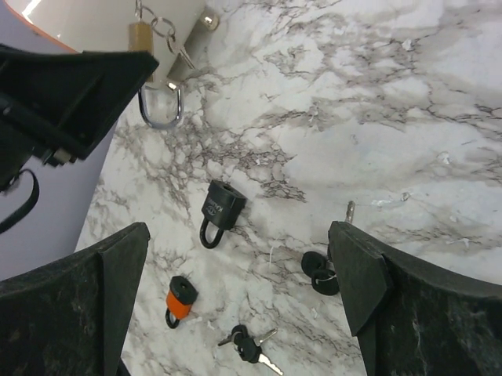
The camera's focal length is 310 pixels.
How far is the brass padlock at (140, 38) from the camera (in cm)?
22.9
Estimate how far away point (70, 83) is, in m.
0.193
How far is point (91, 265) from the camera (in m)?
0.095
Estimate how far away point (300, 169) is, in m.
0.355
